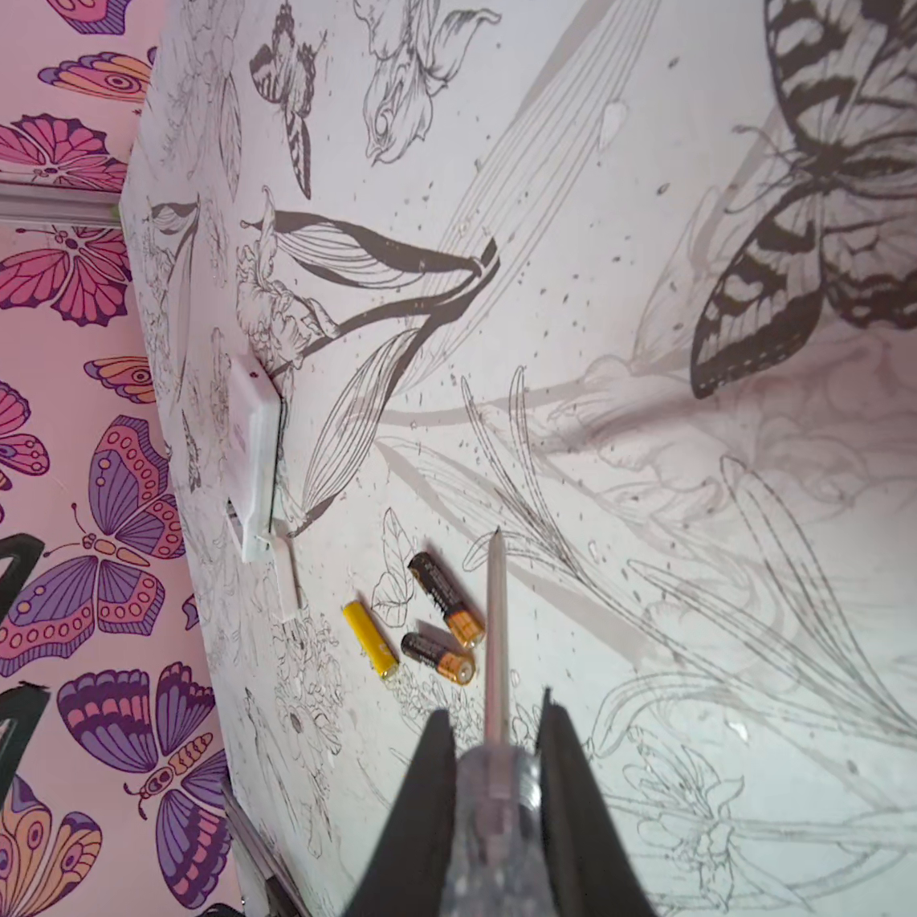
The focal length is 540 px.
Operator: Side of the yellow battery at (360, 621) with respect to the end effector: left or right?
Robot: Left
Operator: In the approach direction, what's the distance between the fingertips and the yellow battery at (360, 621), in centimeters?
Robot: 15.2cm
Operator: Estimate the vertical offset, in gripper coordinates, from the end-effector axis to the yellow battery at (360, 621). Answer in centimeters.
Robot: Down 12.6cm
